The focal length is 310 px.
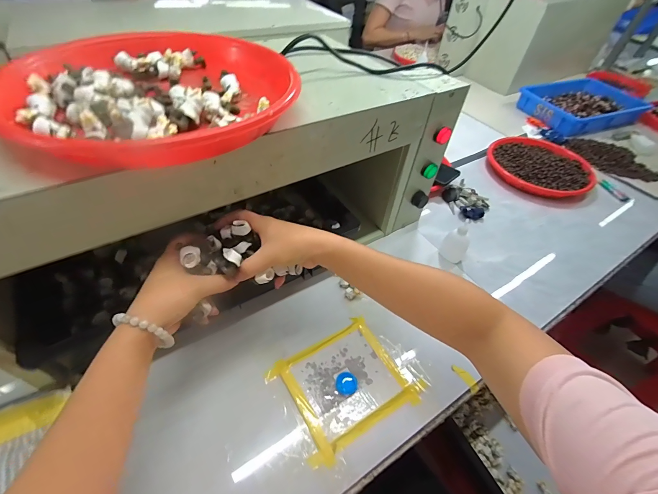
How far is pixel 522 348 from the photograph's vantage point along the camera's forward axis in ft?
0.961

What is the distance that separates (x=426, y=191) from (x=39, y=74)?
0.576 m

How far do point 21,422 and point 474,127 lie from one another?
4.020 ft

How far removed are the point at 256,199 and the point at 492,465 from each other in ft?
2.234

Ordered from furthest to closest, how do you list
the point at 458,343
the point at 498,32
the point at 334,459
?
the point at 498,32 → the point at 334,459 → the point at 458,343

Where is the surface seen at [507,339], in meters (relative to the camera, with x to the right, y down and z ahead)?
(0.173, 0.090, 0.302)

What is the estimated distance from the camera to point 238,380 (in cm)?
43.1

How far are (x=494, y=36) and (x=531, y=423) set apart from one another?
1.332 metres

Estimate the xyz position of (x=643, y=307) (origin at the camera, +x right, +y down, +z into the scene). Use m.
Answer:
(0.933, 0.180, 0.925)

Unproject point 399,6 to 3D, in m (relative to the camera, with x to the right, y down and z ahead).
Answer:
(0.339, -1.159, 1.498)

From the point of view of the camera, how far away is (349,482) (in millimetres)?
363

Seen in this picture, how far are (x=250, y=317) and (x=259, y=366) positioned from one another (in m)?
0.070

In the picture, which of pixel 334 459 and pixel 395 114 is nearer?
pixel 334 459

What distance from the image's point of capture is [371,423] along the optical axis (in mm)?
403

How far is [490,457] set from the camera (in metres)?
0.578

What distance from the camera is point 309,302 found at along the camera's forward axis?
0.495m

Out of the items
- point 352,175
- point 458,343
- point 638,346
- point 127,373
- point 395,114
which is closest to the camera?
point 127,373

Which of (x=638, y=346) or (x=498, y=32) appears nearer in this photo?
(x=498, y=32)

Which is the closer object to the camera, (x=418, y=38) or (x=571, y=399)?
(x=571, y=399)

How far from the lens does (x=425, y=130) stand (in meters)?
0.487

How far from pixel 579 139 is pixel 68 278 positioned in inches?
51.23

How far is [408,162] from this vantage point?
20.19 inches

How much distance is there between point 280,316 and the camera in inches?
18.71
